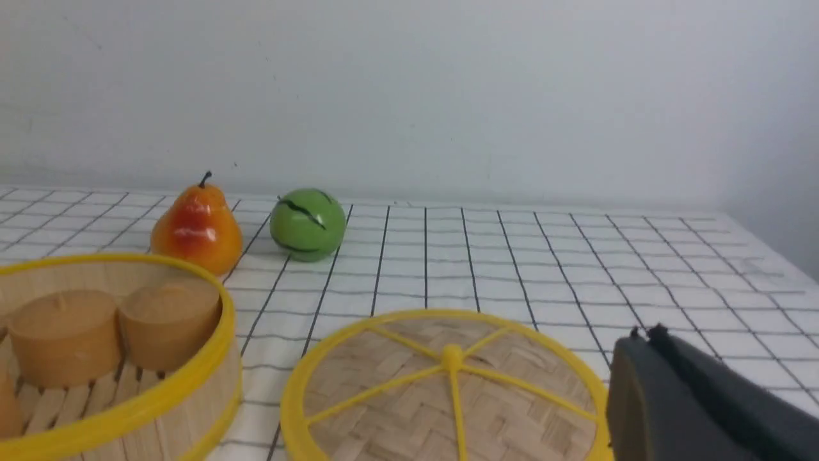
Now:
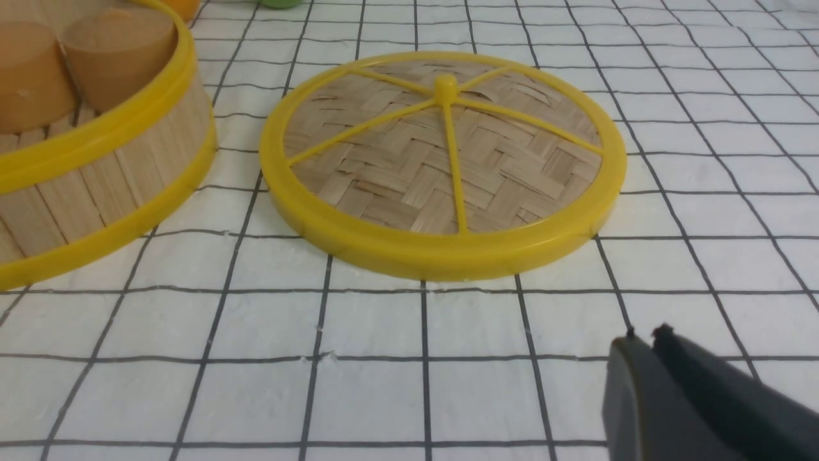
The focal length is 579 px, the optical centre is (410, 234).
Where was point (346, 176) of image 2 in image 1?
[359, 440]
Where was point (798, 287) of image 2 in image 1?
out of view
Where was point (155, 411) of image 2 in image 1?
out of view
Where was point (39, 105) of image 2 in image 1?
[91, 364]
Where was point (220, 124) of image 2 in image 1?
[246, 376]
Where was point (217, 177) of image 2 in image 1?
[239, 431]
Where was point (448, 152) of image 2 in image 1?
[454, 418]
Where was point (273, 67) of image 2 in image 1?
[298, 318]
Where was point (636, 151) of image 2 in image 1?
hidden
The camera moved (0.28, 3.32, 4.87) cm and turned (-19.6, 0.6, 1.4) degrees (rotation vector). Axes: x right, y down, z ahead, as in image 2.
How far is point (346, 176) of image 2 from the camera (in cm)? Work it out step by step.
Match in image 1: (359, 440)
Lens distortion: small
Without the rotation = (359, 440) rotated by (19.6, -0.6, -1.4) degrees = (358, 235)
Shift in y = 235 − 176 = 59 px
Pixels from centre = 235 − 234 = 1 px
Depth = (focal length × move down − pixels from centre × move ahead) / shift = (579 × 3.32 − 1 × 4.87) / 59 = (1922.28 − 4.87) / 59 = 1917.41 / 59 = 32.5 cm
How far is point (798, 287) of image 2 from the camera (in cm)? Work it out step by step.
Match in image 1: out of view, so can't triangulate
Estimated depth ≈ 29.6 cm
